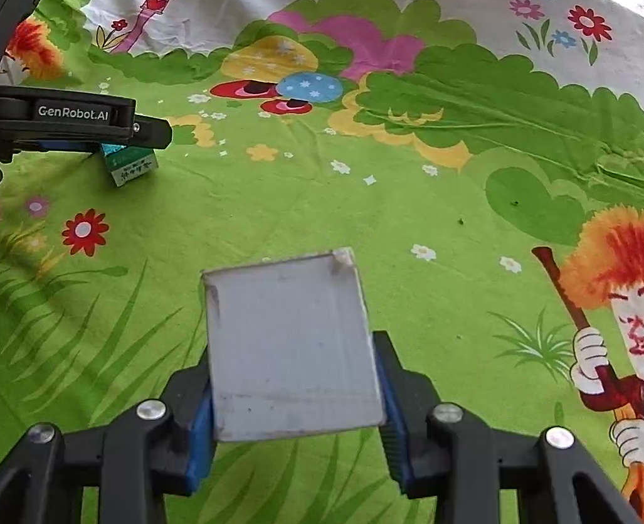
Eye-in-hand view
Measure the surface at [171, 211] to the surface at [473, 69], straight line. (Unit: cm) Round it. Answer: 25 cm
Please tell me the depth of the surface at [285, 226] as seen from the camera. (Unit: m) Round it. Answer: 0.20 m
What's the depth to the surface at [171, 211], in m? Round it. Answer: 0.21 m
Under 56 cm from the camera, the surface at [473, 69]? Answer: yes
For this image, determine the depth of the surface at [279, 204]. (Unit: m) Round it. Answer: 0.21 m
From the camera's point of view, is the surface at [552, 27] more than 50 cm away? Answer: no
